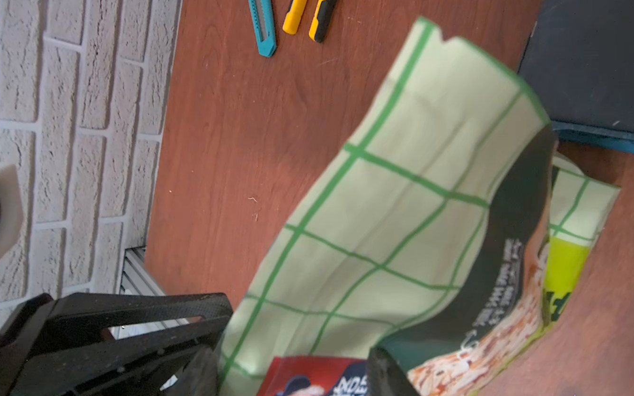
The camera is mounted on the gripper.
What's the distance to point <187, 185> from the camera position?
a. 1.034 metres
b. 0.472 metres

b. 0.472 metres

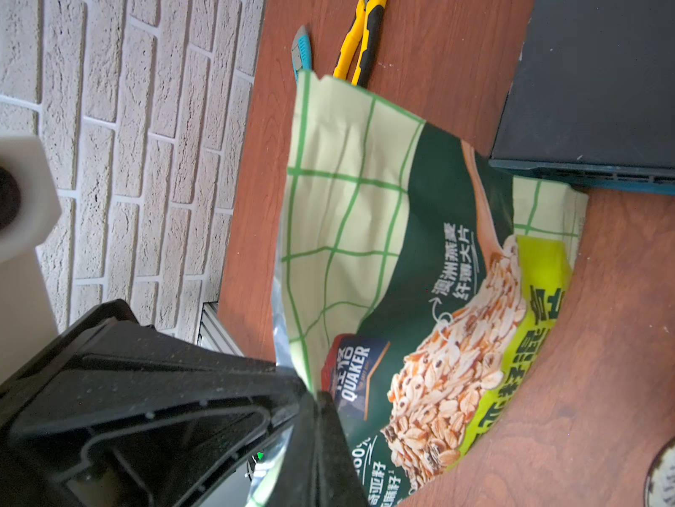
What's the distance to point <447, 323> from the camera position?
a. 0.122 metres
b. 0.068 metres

a. 0.122 metres

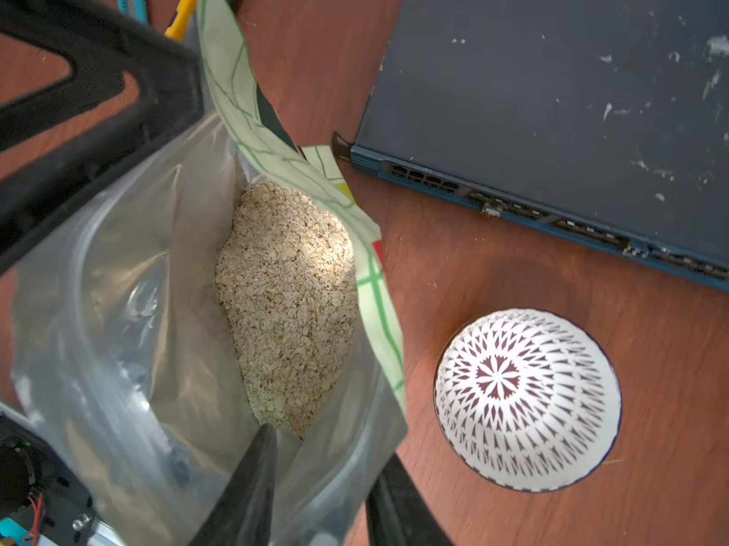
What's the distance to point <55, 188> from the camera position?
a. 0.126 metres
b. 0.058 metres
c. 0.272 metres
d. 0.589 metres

b. 0.058 metres

